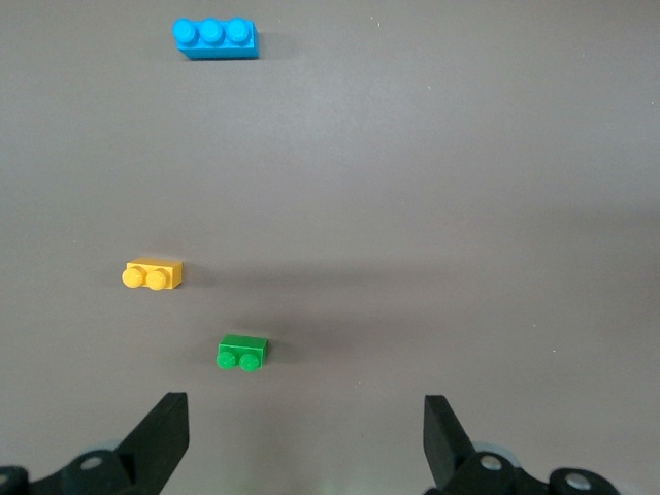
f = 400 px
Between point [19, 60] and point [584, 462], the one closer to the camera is point [19, 60].
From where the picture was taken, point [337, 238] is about 22.4 in away.
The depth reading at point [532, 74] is 20.8 in.
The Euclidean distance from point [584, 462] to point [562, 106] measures 21.8 in.
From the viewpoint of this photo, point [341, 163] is 21.6 in away.
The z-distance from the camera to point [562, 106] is 21.1 in.
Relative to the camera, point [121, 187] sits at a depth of 21.7 in.
